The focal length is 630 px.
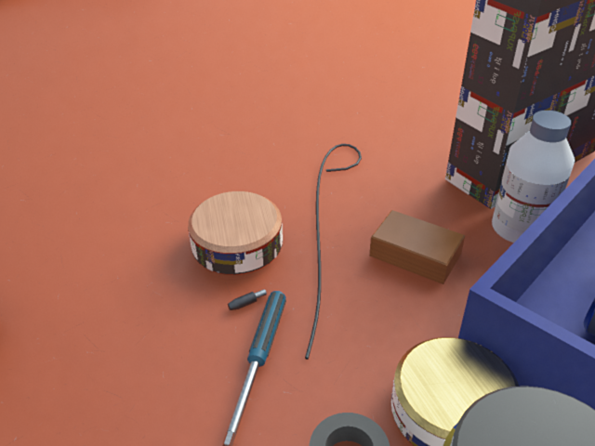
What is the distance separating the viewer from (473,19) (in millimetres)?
546

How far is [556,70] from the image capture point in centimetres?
55.3

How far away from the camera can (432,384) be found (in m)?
0.428

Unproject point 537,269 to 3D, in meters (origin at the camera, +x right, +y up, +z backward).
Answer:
(0.204, -0.040, -0.534)

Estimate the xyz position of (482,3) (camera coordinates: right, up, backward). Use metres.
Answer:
(0.157, 0.186, -0.531)

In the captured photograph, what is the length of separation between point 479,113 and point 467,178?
0.075m

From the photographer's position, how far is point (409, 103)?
78.0 cm

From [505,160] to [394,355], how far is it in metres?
0.223

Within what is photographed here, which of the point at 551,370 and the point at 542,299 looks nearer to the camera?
the point at 551,370

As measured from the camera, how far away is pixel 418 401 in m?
0.417

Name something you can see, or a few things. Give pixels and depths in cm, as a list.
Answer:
- screwdriver [257,357]: 47.3 cm
- block [416,246]: 54.6 cm
- can [235,232]: 54.9 cm
- bottle [534,174]: 53.3 cm

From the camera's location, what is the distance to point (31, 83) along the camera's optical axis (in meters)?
0.838

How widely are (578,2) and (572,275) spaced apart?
23.0cm

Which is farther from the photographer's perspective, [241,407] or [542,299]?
[542,299]

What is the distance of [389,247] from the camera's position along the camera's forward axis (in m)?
0.553

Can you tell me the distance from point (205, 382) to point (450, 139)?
1.337 ft

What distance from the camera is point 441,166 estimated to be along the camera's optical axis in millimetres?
678
